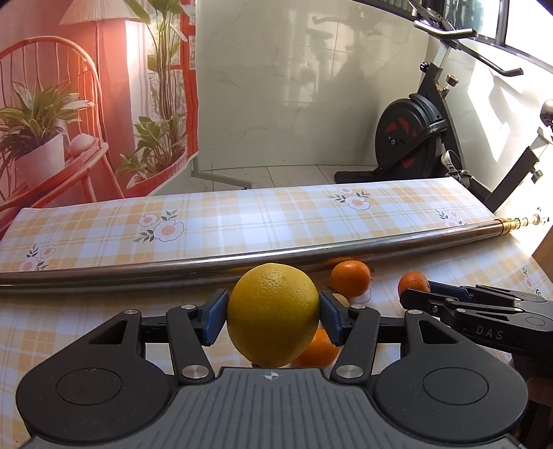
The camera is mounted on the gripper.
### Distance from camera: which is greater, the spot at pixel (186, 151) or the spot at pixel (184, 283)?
The spot at pixel (186, 151)

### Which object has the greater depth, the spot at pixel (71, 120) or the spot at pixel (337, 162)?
The spot at pixel (337, 162)

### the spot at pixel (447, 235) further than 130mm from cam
Yes

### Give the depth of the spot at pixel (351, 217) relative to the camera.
350mm

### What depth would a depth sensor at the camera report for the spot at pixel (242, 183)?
1220mm

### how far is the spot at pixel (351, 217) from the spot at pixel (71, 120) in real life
639mm

